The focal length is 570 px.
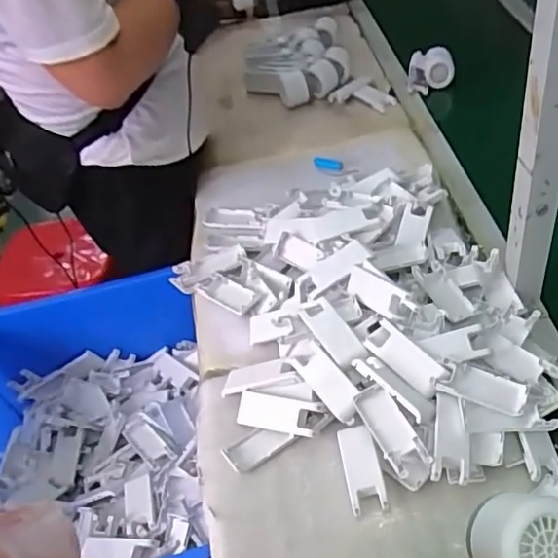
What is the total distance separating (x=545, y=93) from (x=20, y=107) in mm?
712

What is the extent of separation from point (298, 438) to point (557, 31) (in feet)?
1.536

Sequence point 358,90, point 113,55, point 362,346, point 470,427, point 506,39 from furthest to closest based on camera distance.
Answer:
point 506,39 > point 358,90 > point 113,55 > point 362,346 > point 470,427

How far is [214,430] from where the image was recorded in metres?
0.655

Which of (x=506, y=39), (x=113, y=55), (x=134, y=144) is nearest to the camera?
(x=113, y=55)

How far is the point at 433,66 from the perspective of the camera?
1.130 metres

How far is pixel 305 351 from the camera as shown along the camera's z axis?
2.150ft

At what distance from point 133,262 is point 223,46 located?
0.555m

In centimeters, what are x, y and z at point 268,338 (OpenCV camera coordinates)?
(-0.8, 7.9, 70.8)

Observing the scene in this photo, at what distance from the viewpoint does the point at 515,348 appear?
2.005 feet

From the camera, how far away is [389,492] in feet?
1.807

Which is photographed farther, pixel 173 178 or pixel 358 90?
pixel 358 90

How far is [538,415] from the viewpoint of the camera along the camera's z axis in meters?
0.542

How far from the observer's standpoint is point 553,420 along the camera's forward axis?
0.535 metres

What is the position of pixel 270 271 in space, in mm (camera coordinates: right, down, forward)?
(-5, -1, 818)

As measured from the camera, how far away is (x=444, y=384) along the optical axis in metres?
0.568

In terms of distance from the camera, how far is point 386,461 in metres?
0.556

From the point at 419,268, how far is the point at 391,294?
3.14 inches

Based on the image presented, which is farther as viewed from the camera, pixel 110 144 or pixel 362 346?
pixel 110 144

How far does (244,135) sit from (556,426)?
2.717 ft

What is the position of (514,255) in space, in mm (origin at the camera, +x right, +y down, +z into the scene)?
(290, -26, 673)

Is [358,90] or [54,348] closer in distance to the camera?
[54,348]

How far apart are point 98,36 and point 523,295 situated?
1.932 feet
